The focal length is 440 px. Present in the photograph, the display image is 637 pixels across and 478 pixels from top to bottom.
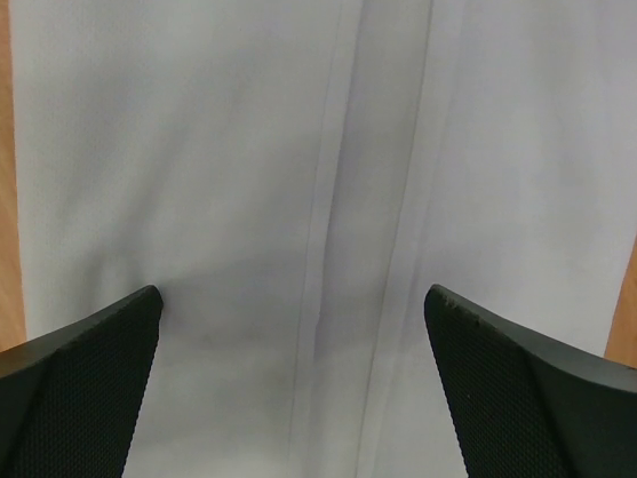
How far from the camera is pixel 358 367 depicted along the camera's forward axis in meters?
0.181

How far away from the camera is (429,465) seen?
0.208 m

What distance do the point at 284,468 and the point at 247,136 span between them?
5.36 inches

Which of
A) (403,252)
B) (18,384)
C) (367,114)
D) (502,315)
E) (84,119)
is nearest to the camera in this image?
(18,384)

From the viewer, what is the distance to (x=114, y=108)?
12.8 cm

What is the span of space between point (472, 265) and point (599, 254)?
0.217ft

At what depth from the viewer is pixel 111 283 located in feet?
0.469

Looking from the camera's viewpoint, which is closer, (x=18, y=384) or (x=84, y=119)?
(x=18, y=384)

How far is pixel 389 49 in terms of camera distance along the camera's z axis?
148 mm

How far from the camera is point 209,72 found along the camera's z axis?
0.132 meters

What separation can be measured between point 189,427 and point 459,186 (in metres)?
0.137

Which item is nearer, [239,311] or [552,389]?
[552,389]

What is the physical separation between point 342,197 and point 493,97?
0.220ft

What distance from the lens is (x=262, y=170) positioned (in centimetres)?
14.5

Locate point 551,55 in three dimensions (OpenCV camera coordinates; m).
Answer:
(0.087, -0.068, 0.167)

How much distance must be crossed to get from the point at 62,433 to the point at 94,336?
22 mm

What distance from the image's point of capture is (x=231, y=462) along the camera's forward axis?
0.576 feet

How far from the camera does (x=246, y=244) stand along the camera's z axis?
0.493 feet

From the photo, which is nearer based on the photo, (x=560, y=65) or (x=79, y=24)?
(x=79, y=24)

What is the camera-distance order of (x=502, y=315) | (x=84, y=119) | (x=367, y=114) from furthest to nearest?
(x=502, y=315) → (x=367, y=114) → (x=84, y=119)

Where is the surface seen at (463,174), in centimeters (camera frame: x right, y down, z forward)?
(5.5, -2.4, 16.9)

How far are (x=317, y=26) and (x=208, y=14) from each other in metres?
0.034

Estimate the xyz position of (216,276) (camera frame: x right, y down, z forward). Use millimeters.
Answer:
(-35, 13, 151)
